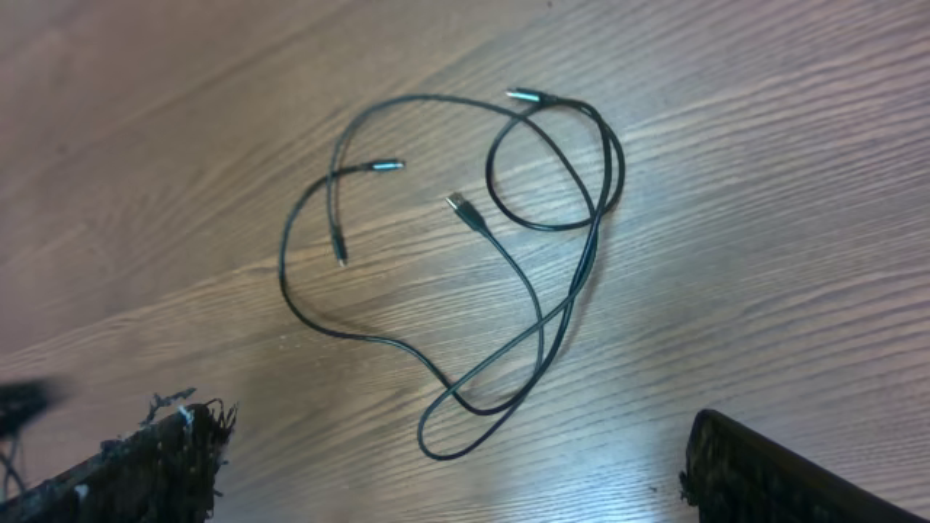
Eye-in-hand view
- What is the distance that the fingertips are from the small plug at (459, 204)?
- roughly 34 cm
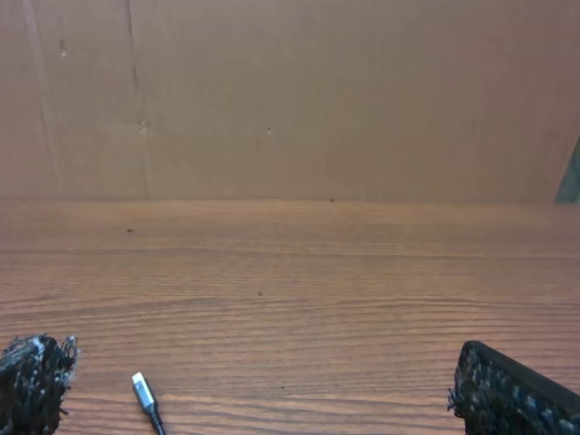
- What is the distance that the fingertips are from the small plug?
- roughly 24 cm
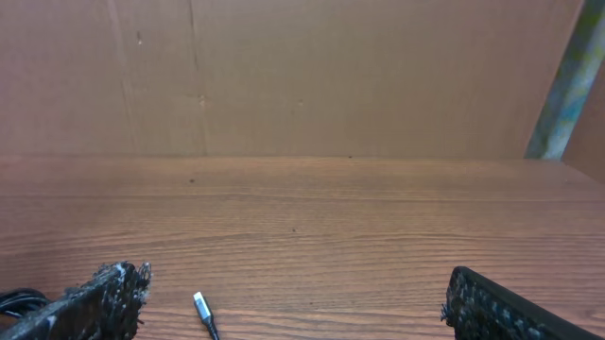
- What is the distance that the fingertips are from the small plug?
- roughly 24 cm
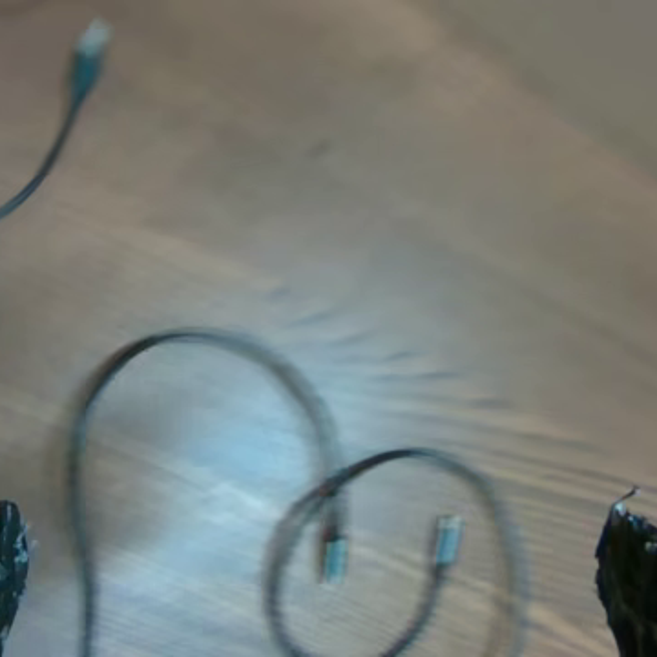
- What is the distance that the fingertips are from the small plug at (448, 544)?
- roughly 32 cm
